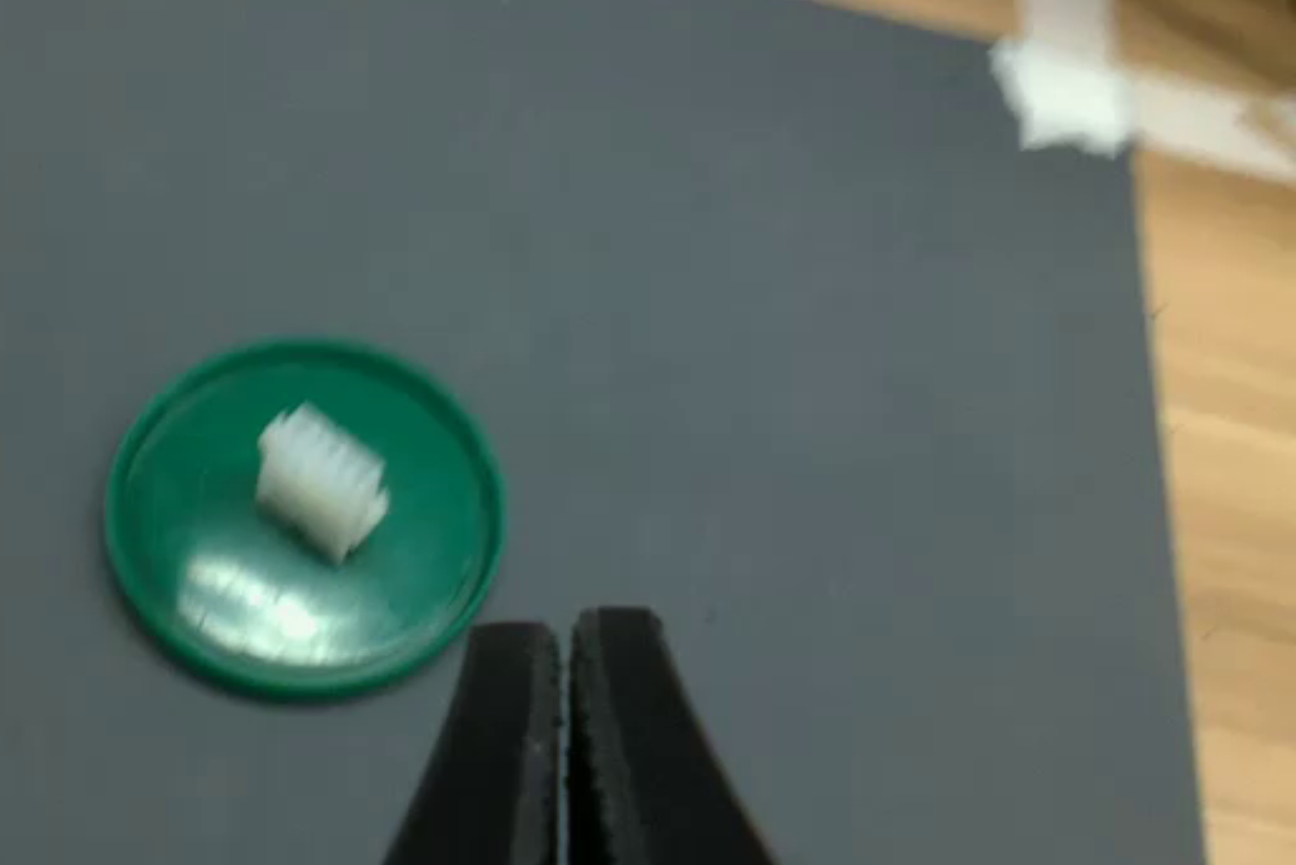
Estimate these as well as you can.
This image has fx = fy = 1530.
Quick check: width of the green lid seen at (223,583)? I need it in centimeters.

8.7 centimeters.

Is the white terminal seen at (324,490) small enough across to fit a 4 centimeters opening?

Yes.

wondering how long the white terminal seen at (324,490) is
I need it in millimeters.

33 millimeters.

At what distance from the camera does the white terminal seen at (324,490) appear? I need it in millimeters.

326 millimeters.

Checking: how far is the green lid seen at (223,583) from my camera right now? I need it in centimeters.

32.8 centimeters.

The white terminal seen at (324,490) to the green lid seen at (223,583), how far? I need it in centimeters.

2.9 centimeters.

